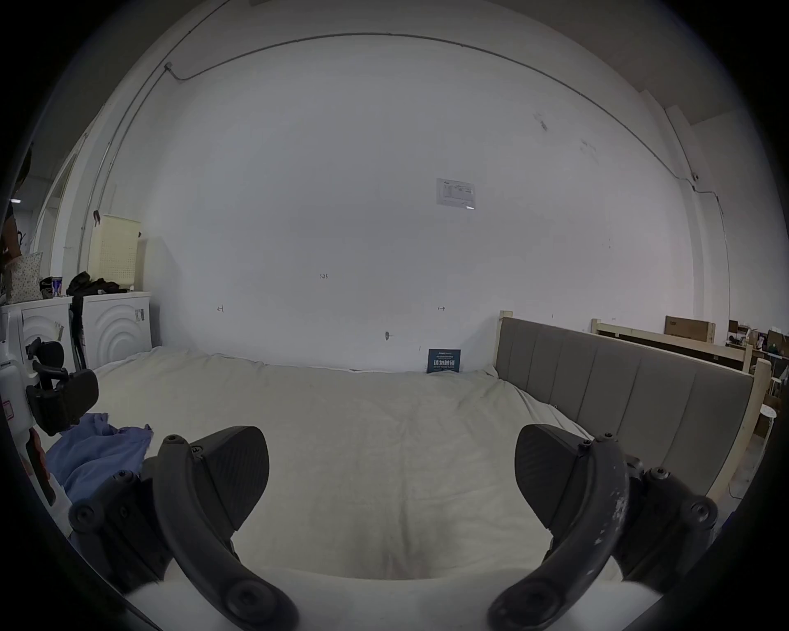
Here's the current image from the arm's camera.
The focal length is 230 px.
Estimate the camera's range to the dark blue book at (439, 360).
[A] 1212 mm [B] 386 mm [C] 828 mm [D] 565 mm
A
